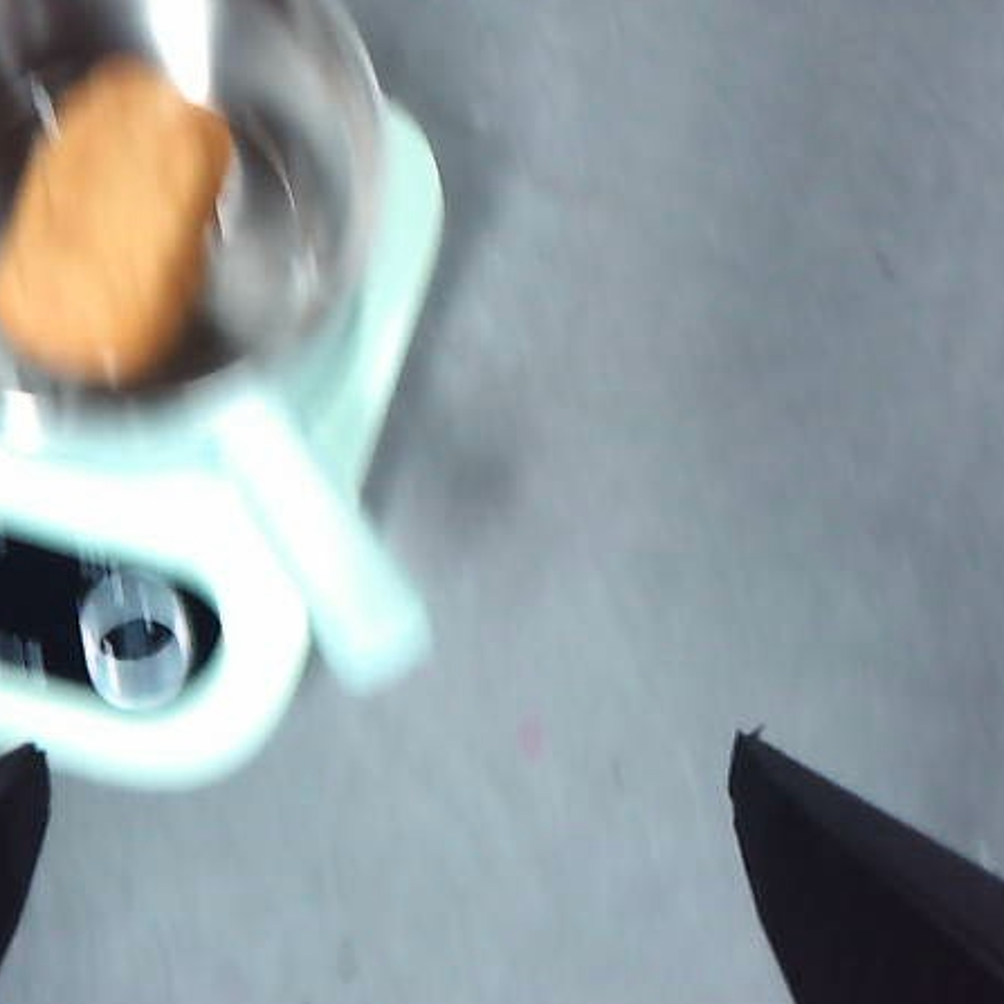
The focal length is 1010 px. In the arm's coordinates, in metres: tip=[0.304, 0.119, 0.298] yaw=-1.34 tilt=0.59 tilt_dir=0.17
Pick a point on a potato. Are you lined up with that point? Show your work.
Potato: pixel (113, 214)
Going straight down, the gripper lands at: (357, 760)
Error right in the image ≈ -0.070 m
Error up in the image ≈ 0.140 m
Image right, in the arm's axes = (cos(yaw), sin(yaw)) = (cos(-1.34), sin(-1.34)) = (0.229, -0.973)
Image up, in the arm's axes = (-sin(yaw), cos(yaw)) = (0.973, 0.229)
Move = error right * image right + error up * image up = -0.070 * (0.229, -0.973) + 0.140 * (0.973, 0.229) = (0.120, 0.100) m
Target = tip + move = (0.304, 0.119) + (0.120, 0.100) = (0.424, 0.219) m
Length of the move = sqrt(0.120^2 + 0.100^2) = 0.156 m
Lined up (within 0.02 m)? 0.156 >= 0.02, so no
